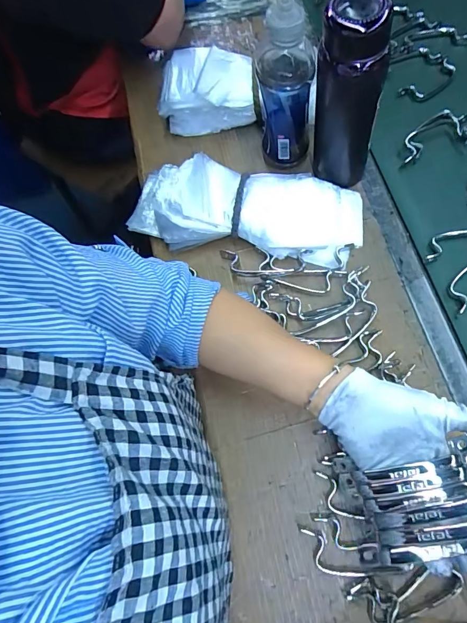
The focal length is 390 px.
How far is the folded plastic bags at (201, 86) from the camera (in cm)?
60.3
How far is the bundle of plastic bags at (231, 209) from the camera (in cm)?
53.5
